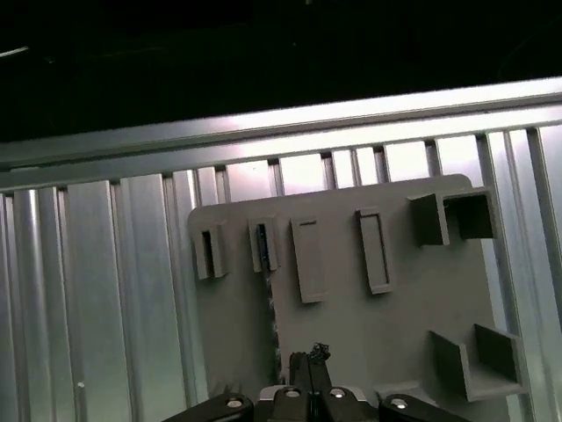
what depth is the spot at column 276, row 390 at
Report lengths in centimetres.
12.1 centimeters

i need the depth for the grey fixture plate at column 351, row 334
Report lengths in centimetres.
24.6 centimeters

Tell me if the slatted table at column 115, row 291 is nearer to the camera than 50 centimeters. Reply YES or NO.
YES

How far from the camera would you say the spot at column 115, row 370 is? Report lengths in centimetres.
24.7 centimeters

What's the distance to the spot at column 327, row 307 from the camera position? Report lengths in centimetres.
24.6 centimeters

